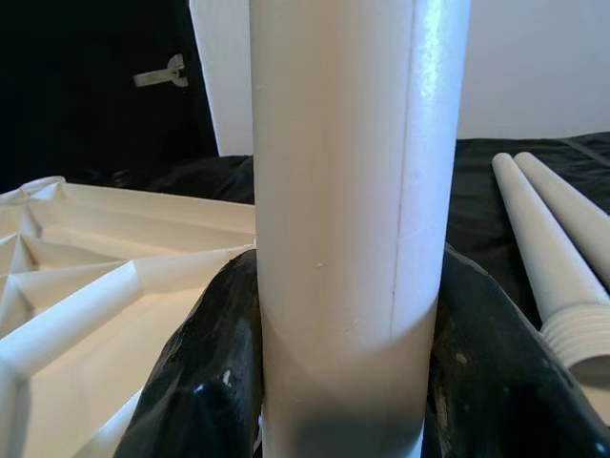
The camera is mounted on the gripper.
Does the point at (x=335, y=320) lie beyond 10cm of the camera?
no
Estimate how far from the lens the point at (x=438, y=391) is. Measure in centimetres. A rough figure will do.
6cm
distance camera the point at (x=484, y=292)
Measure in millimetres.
65mm
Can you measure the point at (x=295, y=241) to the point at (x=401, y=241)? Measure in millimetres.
17mm
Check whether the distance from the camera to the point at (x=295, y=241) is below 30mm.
no
